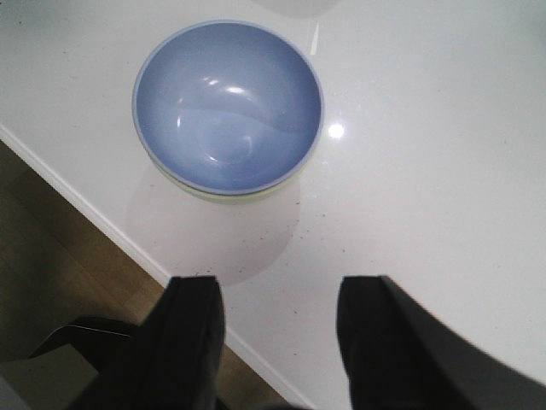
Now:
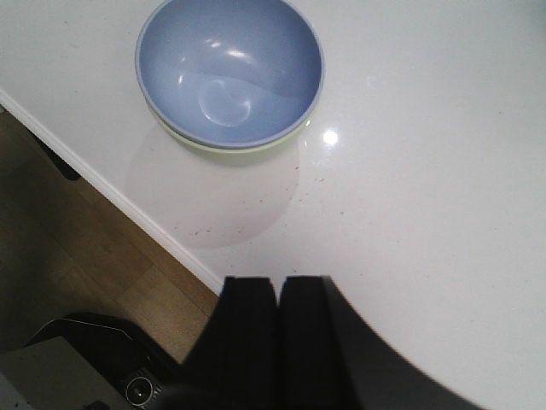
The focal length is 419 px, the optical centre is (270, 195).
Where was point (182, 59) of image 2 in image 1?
[182, 97]
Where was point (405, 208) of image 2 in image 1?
[407, 245]
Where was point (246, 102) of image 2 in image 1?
[247, 137]
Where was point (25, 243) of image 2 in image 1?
[32, 249]
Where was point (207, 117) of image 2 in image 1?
[207, 153]
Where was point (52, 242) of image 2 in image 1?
[59, 247]
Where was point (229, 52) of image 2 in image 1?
[228, 88]
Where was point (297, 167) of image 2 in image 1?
[298, 203]
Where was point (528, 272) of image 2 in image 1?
[531, 311]
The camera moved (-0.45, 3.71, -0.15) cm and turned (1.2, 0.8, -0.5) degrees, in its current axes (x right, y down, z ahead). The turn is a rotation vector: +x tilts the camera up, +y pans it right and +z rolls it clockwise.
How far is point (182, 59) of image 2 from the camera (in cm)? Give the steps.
In image 1: (182, 97)
Lens distortion: small
With the camera's turn undone = (182, 97) rotated by (-1.2, -0.8, 0.5) degrees = (177, 105)
Parallax in y = 105 - 59 = 46 px
Pixels from centre = 105 - 195 = -90 px
Depth = (focal length * move down - pixels from centre * move ahead) / parallax = (419 * 3.71 - (-90) * (-0.15)) / 46 = (1554.49 - 13.5) / 46 = 1540.99 / 46 = 33.5 cm
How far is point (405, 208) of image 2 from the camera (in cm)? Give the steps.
In image 1: (407, 245)
Lens distortion: small
With the camera's turn undone = (407, 245) rotated by (-1.2, -0.8, 0.5) degrees = (400, 255)
Parallax in y = 255 - 208 = 47 px
Pixels from centre = 255 - 195 = 60 px
Depth = (focal length * move down - pixels from centre * move ahead) / parallax = (419 * 3.71 - 60 * (-0.15)) / 47 = (1554.49 - (-9)) / 47 = 1563.49 / 47 = 33.3 cm
